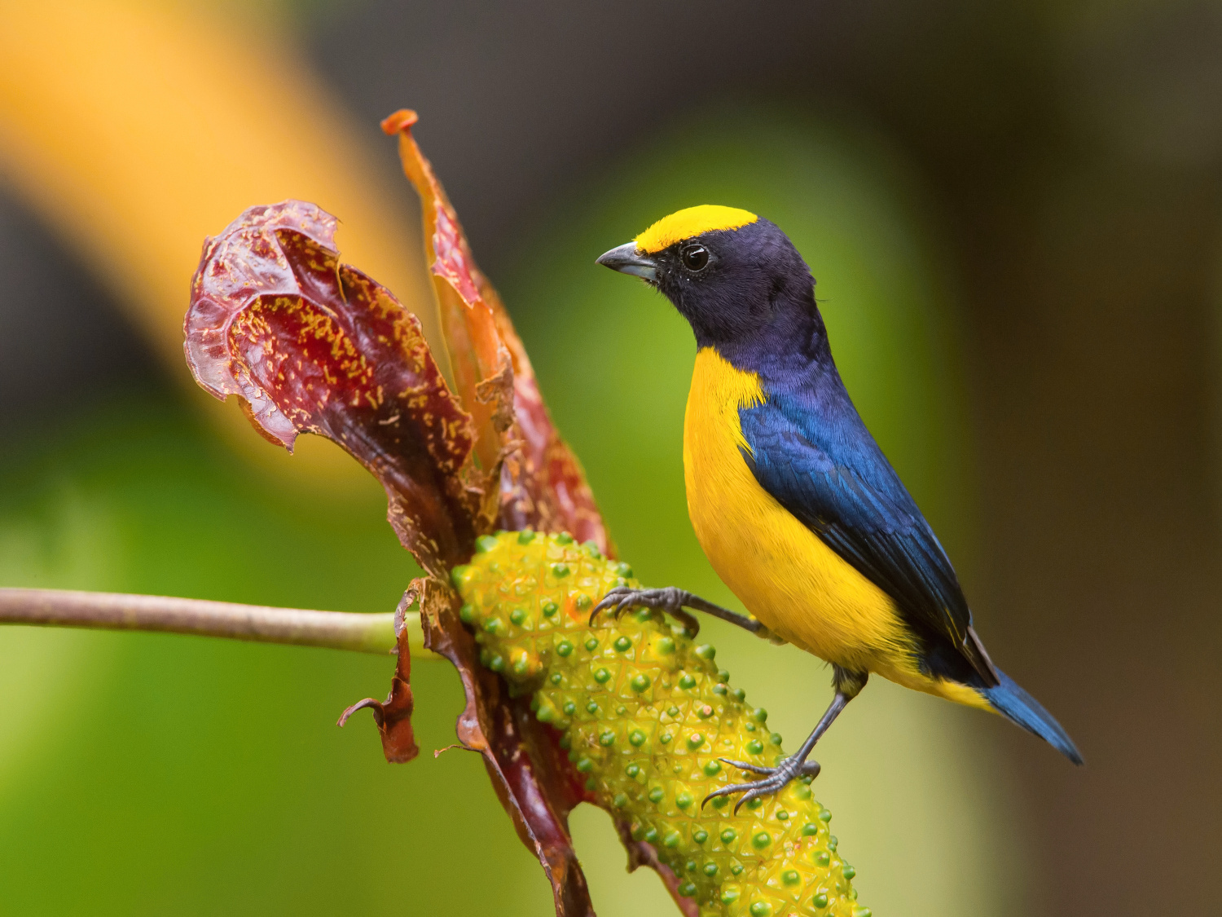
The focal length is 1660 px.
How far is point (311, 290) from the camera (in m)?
0.213
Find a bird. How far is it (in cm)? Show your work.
Location: (802, 488)
Edges: (674, 214), (1075, 762)
Apparent size = sqrt((1075 - 674)^2 + (762 - 214)^2) = 679 px
Real size: about 10.0 cm
Depth = focal length * real size / apparent size = 1660 * 10.0 / 679 = 24.4 cm
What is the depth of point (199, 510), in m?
0.320
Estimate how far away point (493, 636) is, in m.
0.212
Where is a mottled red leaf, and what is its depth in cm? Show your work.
Location: (496, 373)
Edges: (390, 116), (606, 553)
Apparent size = sqrt((606 - 390)^2 + (553 - 116)^2) = 487 px
Real size: about 6.7 cm
Depth = focal length * real size / apparent size = 1660 * 6.7 / 487 = 22.8 cm
